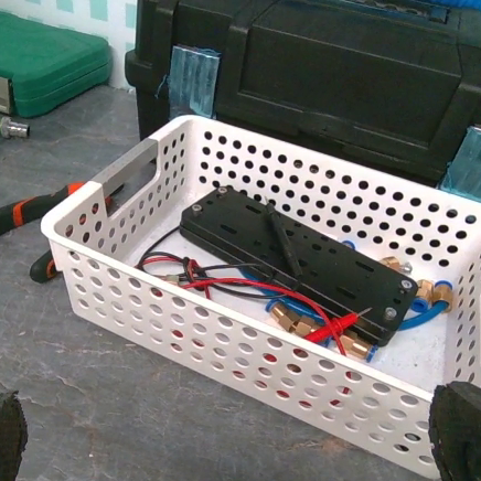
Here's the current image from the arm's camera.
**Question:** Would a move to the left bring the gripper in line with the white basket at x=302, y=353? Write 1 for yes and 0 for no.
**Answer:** 0

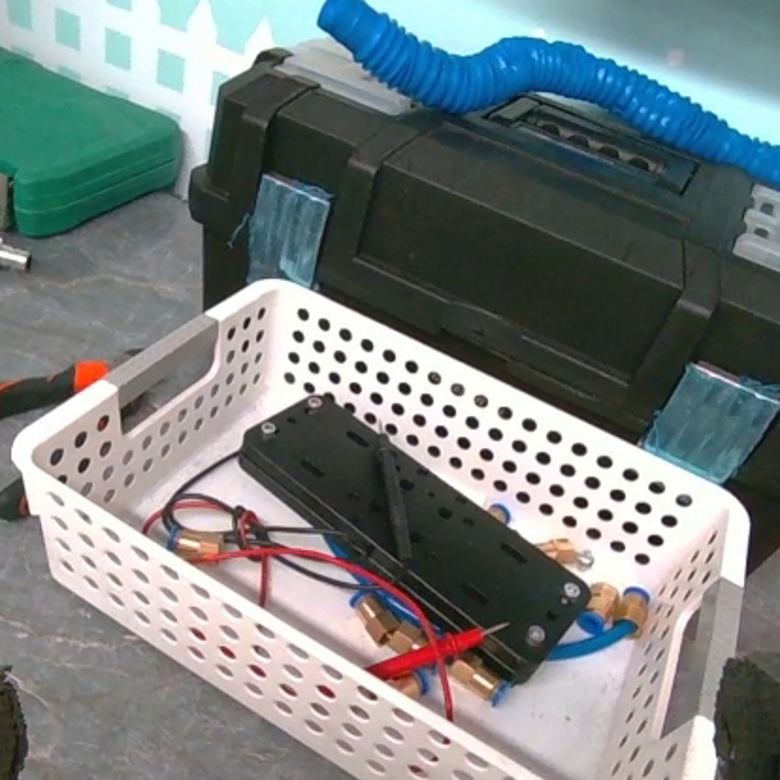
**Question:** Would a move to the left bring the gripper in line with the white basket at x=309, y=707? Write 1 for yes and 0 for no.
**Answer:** 1

